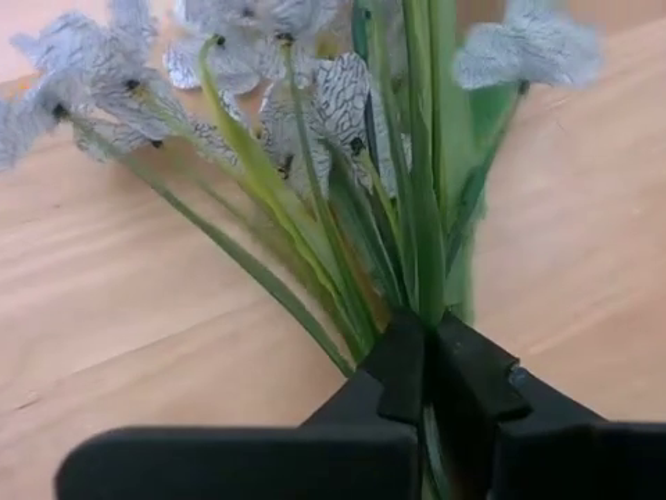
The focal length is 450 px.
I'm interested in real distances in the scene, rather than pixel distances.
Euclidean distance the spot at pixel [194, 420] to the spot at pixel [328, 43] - 12 cm
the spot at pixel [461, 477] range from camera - 7 cm
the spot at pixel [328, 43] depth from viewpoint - 14 cm
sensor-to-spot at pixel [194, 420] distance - 12 cm
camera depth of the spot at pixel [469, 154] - 14 cm
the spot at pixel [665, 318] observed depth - 13 cm
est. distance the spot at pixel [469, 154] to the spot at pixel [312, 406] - 9 cm
